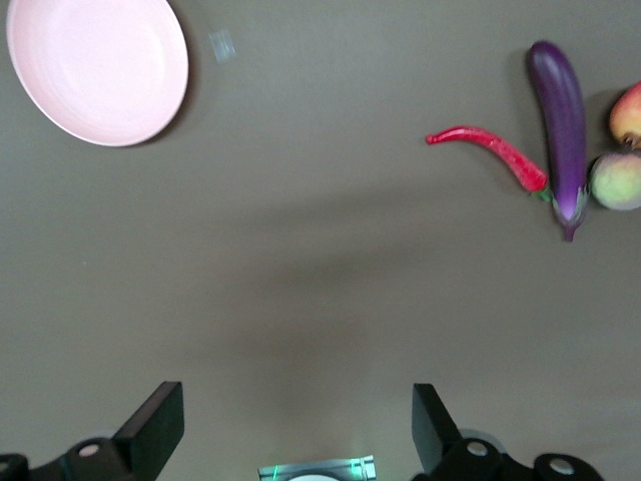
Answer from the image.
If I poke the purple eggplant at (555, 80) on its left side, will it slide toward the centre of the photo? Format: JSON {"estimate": "no"}
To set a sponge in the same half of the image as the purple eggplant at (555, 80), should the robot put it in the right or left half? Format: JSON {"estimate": "right"}
